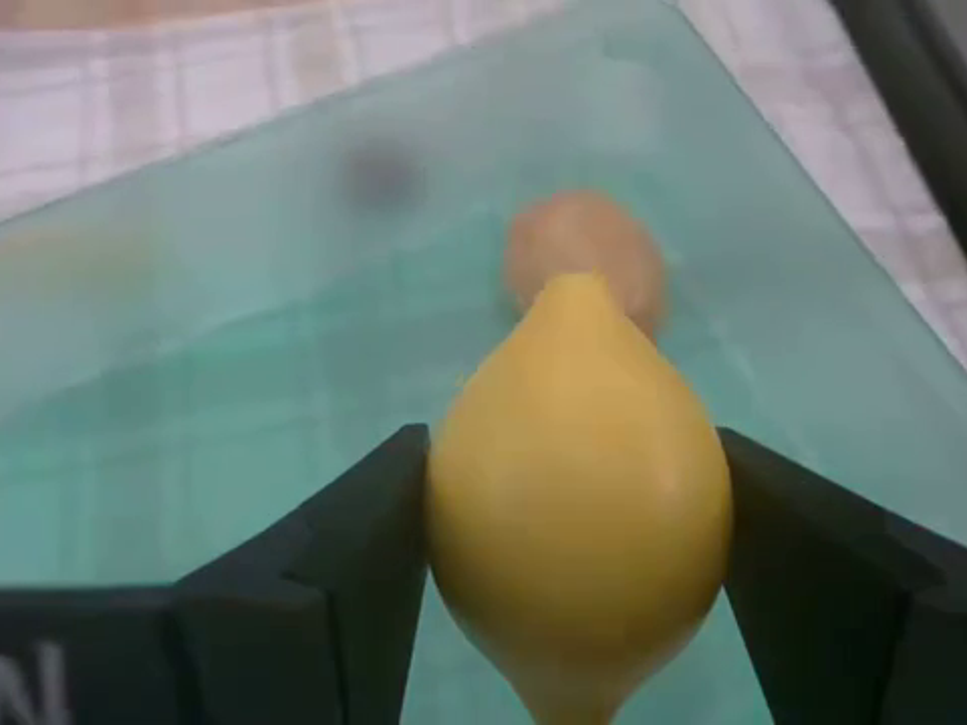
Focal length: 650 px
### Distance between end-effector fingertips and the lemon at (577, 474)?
1.1 inches

